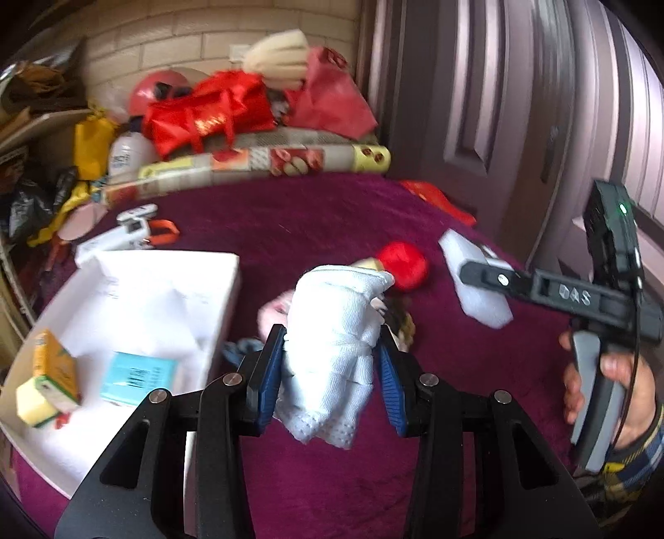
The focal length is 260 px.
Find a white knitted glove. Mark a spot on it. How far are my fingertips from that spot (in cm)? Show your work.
Where the fingertips would meet: pixel (327, 337), depth ≈ 13.1 cm
White knitted glove: pixel (333, 322), depth ≈ 9.1 cm
Ahead = object depth − fingertip depth = 9.1 − 13.1 = -4.0 cm
Right of the fingertips ≈ 0.2 cm
Down from the fingertips ≈ -1.6 cm
Straight-line distance = √(ahead² + right² + down²) = √((-4.0)² + 0.2² + (-1.6)²) = 4.3 cm
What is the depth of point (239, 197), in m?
0.55
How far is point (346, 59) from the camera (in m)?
0.88
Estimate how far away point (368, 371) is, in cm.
8.8
